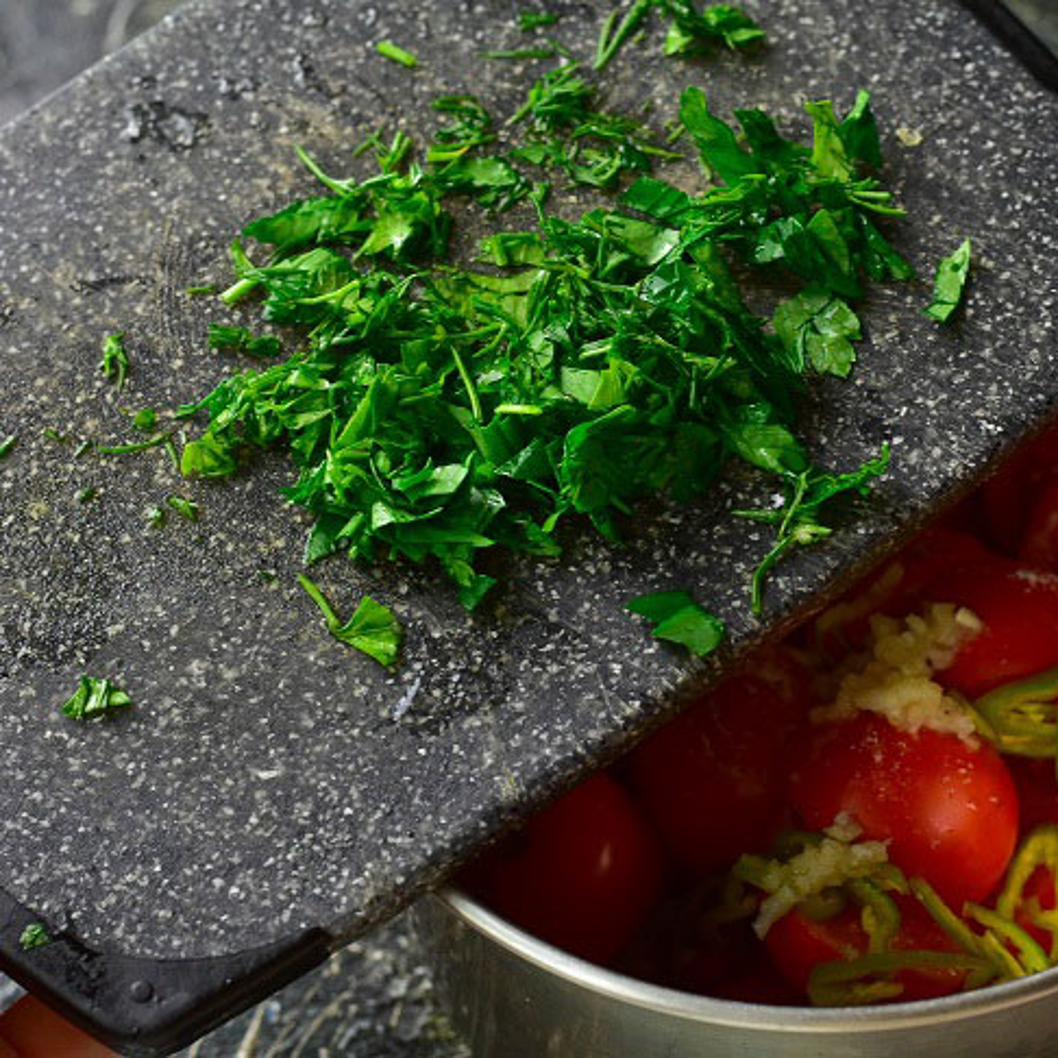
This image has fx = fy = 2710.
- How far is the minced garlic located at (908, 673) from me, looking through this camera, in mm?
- 684 millimeters
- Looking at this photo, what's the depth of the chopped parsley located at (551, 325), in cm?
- 64.2 centimeters
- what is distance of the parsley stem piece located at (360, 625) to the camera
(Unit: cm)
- 61.5 centimeters
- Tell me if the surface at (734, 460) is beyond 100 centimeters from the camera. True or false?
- false
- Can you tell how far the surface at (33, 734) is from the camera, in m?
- 0.610 meters
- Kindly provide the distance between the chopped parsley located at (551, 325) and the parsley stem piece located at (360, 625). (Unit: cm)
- 8.6 centimeters
